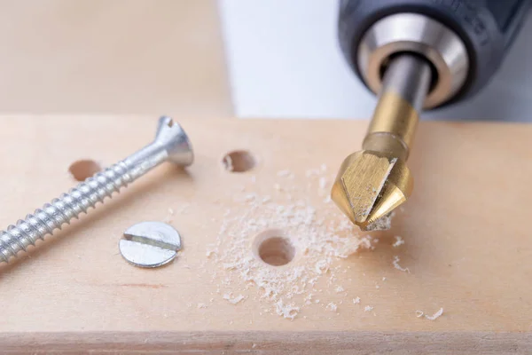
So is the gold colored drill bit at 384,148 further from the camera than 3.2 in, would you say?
yes
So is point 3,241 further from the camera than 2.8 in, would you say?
yes
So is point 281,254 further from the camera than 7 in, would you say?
no
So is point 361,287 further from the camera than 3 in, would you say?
yes
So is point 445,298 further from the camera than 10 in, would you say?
no
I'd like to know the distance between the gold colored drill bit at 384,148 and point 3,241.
Straight line: 0.061 m.
